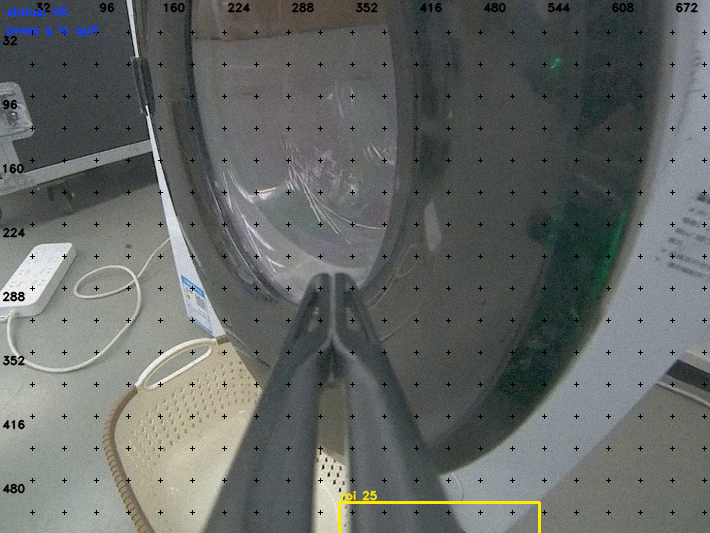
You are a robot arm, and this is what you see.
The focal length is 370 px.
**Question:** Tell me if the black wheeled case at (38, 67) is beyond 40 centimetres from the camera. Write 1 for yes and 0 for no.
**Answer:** 1

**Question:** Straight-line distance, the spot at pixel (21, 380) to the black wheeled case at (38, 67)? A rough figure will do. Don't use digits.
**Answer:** Seventy-three centimetres

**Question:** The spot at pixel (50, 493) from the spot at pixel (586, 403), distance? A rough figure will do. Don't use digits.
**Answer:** Sixty-six centimetres

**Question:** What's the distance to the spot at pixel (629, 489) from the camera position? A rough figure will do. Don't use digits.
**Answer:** Fifty-seven centimetres

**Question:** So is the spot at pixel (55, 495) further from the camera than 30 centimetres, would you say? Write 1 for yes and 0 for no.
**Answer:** 1

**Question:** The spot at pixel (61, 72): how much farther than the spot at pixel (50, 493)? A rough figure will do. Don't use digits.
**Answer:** Thirty-seven centimetres

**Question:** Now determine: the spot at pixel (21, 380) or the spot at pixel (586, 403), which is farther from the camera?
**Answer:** The spot at pixel (21, 380)

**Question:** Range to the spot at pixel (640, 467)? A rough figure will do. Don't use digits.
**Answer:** Sixty centimetres

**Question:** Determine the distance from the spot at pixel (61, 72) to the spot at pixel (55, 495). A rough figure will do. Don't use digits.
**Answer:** Ninety-five centimetres

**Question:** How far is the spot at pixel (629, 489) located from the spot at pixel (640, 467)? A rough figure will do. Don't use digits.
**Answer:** Five centimetres

